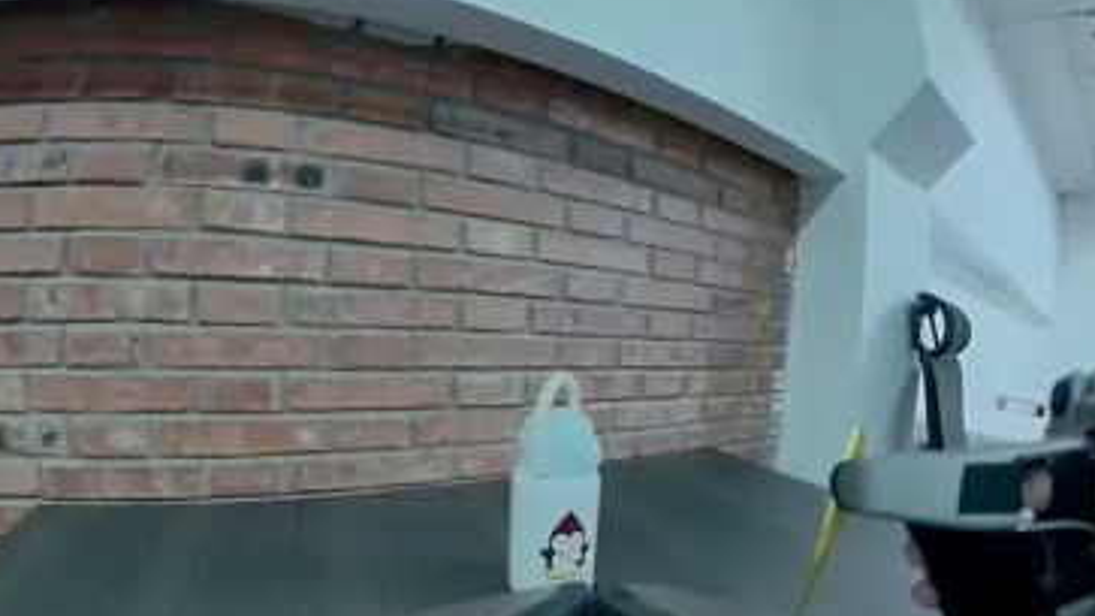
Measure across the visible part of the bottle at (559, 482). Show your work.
Real span ≈ 7.9 cm
Edge pixels: (510, 480), (597, 484)
Span in the image = √((597 - 510)² + (484 - 480)²) = 87 px
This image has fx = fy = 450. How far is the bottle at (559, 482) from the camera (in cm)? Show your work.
Distance from the camera = focal length × real span / span in the image = 450 × 7.9 / 87 = 40.9 cm
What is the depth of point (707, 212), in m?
0.909
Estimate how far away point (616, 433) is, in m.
0.842
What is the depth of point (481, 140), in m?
0.646
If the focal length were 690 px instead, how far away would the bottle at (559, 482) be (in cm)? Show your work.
Distance from the camera = focal length × real span / span in the image = 690 × 7.9 / 87 = 62.7 cm
